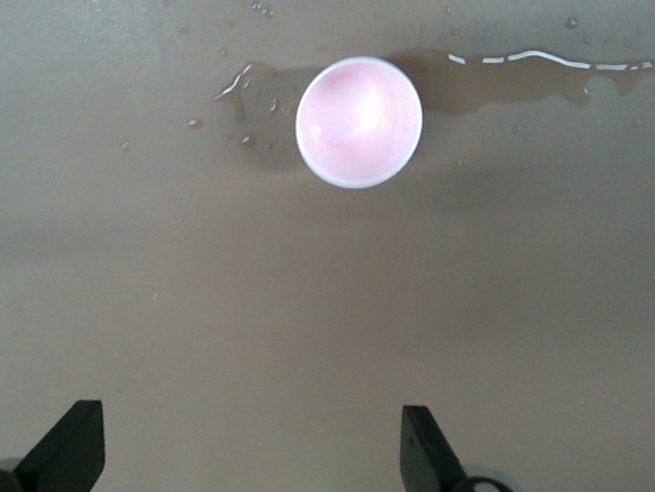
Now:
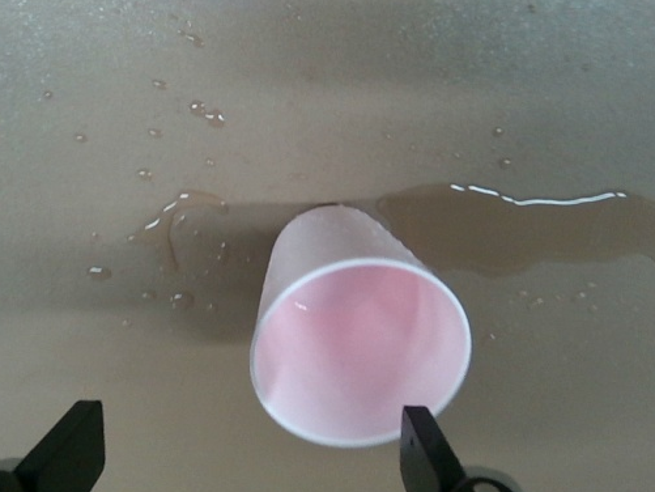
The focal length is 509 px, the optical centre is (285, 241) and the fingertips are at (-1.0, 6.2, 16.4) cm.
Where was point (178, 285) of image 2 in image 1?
[246, 131]
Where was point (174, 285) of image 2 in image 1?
[244, 131]
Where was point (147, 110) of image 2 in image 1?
[225, 9]
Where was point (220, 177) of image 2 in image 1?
[271, 52]
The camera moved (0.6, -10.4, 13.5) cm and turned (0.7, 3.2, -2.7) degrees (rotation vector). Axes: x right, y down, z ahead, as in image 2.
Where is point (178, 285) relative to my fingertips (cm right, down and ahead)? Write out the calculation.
Match in image 1: (246, 131)
Lens distortion: small
Without the rotation = (246, 131) rotated by (-0.7, -3.2, 2.7) degrees = (223, 135)
Parallax in y = 135 − 285 = -150 px
Pixels from centre = 135 − 241 = -106 px
Depth = (focal length × move down − pixels from centre × move ahead) / parallax = (509 × (-10.4) − (-106) × 13.5) / (-150) = (-5293.6 − (-1431)) / (-150) = -3862.6 / (-150) = 25.8 cm
Right of the camera = (x − centre x) × depth / focal length = (178 − 285) × 25.8 / 509 = -5.4 cm
Down from the camera = (y − centre y) × depth / focal length = (285 − 241) × 25.8 / 509 = 2.2 cm
From the fingertips = (right, down, depth) − fingertips = (-5.4, 2.2, 25.8) − (-1.0, 6.2, 16.4) = (-4.4, -4.0, 9.4) cm
Would the fingertips close on that exact spot? no
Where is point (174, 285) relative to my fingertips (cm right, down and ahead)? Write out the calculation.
Match in image 1: (244, 131)
Lens distortion: small
Without the rotation = (244, 131) rotated by (-0.7, -3.2, 2.7) degrees = (220, 134)
Parallax in y = 134 − 285 = -151 px
Pixels from centre = 134 − 241 = -107 px
Depth = (focal length × move down − pixels from centre × move ahead) / parallax = (509 × (-10.4) − (-107) × 13.5) / (-151) = (-5293.6 − (-1444.5)) / (-151) = -3849.1 / (-151) = 25.5 cm
Right of the camera = (x − centre x) × depth / focal length = (174 − 285) × 25.5 / 509 = -5.6 cm
Down from the camera = (y − centre y) × depth / focal length = (285 − 241) × 25.5 / 509 = 2.2 cm
From the fingertips = (right, down, depth) − fingertips = (-5.6, 2.2, 25.5) − (-1.0, 6.2, 16.4) = (-4.6, -4.0, 9.1) cm
Would the fingertips close on that exact spot? no
